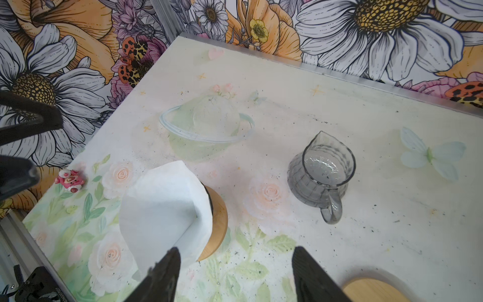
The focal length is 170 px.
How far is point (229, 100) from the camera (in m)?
0.465
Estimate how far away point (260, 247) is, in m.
0.323
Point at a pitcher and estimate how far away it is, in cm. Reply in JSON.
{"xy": [321, 171], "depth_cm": 35.0}
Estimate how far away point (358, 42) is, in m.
0.379
